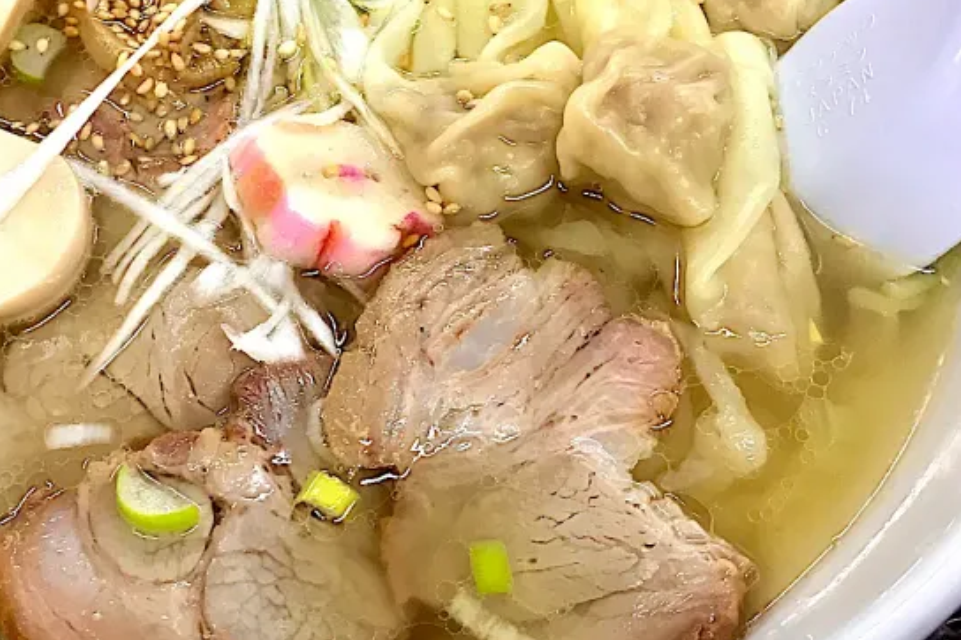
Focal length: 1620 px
(1) Roughly how far is the wonton dumpling at (751, 239) from the sliced chashu pork at (536, 471) in the actual scene?
Solution: Straight line: 0.050 m.
